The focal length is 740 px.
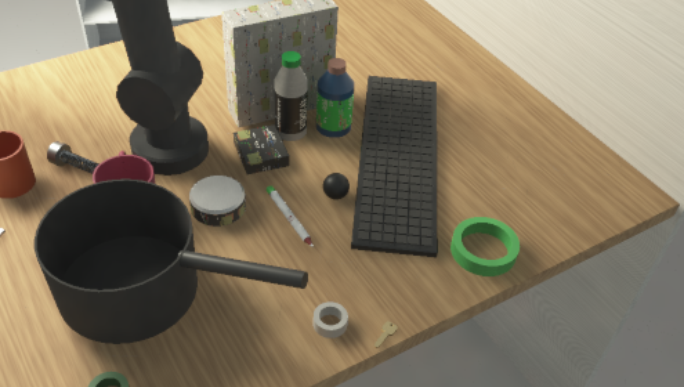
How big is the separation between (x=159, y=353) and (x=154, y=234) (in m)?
0.204

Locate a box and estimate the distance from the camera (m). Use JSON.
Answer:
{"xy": [266, 47], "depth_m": 1.218}

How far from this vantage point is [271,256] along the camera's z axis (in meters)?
1.094

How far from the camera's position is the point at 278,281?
35.17 inches

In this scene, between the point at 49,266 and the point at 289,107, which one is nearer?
the point at 49,266

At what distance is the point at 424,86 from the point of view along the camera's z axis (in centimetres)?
139.4

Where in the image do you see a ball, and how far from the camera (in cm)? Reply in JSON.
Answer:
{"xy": [336, 185], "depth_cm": 115.8}

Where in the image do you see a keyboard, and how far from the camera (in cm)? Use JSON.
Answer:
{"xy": [398, 169], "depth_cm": 122.8}

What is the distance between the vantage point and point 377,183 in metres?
1.197

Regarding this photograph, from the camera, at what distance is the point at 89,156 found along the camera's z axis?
1.228 meters

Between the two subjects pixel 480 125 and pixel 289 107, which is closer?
pixel 289 107

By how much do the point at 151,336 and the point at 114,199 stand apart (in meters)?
0.207

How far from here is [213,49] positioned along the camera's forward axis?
4.833 feet

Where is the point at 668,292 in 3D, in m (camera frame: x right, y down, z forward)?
(0.893, 0.271, 2.022)

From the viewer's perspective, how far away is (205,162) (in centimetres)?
123.5

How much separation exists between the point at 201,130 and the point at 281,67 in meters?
0.172

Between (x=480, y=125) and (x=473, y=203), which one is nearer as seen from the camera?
(x=473, y=203)

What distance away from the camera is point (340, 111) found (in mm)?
1260

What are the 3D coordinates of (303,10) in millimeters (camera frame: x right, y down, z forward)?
(-63, -295, 1215)

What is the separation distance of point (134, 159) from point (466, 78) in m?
0.668
